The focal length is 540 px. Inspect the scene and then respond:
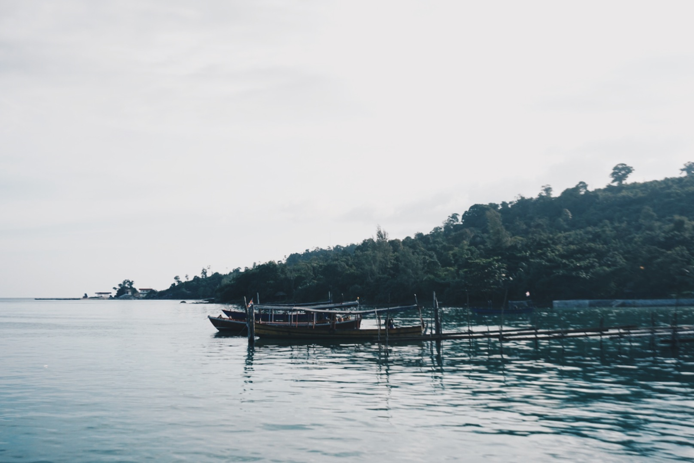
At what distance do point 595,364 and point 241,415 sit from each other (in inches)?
918

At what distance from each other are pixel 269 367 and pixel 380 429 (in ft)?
57.0

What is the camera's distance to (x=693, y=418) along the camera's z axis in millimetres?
20406

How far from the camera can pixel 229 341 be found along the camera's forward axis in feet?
182

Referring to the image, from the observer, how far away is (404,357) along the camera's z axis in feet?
132

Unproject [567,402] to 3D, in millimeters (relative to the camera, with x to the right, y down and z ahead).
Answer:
(9522, 7397, 23391)

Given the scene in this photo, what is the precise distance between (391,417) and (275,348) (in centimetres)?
2665

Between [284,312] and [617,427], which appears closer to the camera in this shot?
[617,427]

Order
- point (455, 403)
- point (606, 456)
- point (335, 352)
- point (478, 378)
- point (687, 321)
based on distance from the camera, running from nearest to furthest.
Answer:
point (606, 456) < point (455, 403) < point (478, 378) < point (335, 352) < point (687, 321)

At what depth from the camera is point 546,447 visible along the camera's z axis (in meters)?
17.3

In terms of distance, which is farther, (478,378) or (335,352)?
(335,352)

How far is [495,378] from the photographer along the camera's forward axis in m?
30.0

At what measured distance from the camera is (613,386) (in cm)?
2680

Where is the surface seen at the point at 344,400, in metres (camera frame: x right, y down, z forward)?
(-0.11, 7.84, 25.11)

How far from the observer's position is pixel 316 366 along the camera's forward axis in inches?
1411

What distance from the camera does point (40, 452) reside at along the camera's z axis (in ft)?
59.5

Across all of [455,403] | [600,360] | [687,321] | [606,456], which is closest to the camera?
[606,456]

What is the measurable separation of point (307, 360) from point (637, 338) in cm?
2878

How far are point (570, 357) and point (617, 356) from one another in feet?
10.1

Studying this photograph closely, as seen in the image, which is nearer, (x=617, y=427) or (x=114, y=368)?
(x=617, y=427)

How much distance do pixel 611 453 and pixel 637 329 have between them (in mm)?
30114

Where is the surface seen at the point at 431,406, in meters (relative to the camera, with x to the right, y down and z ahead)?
(3.64, 7.53, 23.23)

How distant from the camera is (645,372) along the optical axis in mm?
30875
